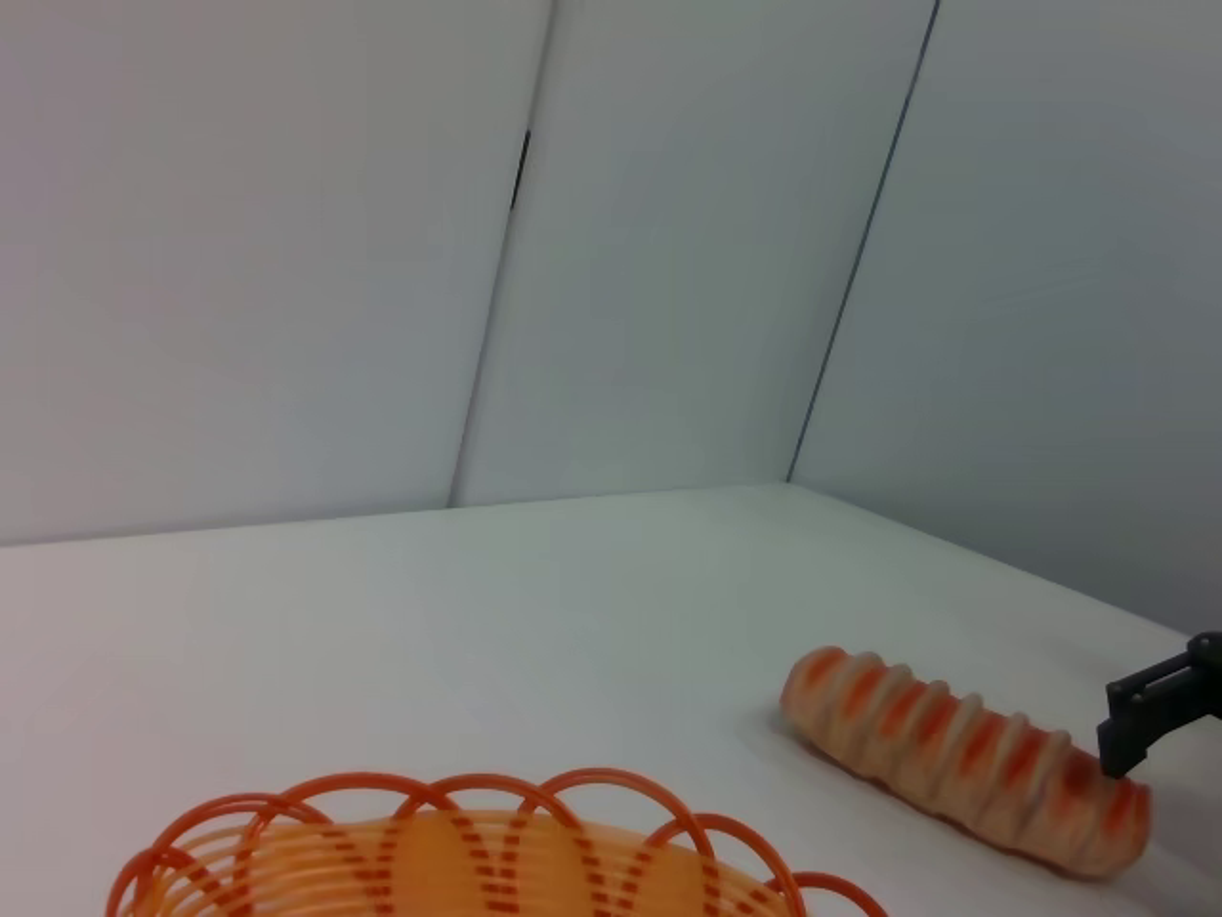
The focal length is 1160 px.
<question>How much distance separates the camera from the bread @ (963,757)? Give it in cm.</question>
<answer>In camera coordinates, the bread @ (963,757) has a depth of 43.0 cm.</answer>
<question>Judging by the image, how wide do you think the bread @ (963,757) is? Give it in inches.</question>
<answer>For the bread @ (963,757), the width is 1.8 in.</answer>
